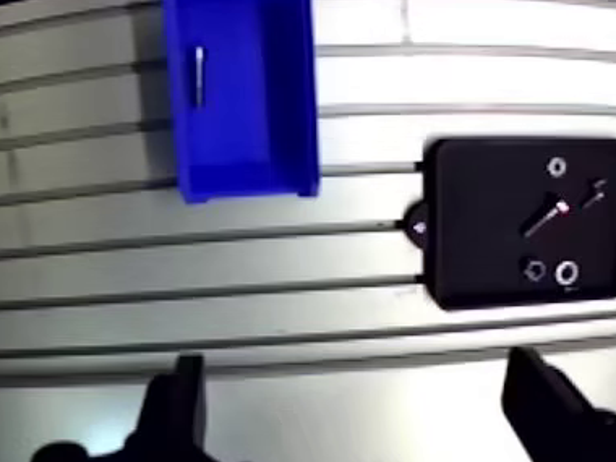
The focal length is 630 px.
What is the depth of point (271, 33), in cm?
46.6
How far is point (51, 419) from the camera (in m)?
0.59
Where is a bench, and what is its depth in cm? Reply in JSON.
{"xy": [133, 260], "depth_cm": 53.9}
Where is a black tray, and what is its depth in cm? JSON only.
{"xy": [467, 192], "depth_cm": 50.4}
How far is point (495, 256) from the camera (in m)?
0.52
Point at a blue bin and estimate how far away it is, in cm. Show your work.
Location: (247, 175)
Opposite edges: (170, 93), (314, 87)
Size in pixels = √((314 − 170)² + (93 − 87)²) = 144 px
Physical size ≈ 10.1 cm
Depth = focal length × physical size ÷ size in pixels = 630 × 10.1 ÷ 144 = 44.2 cm
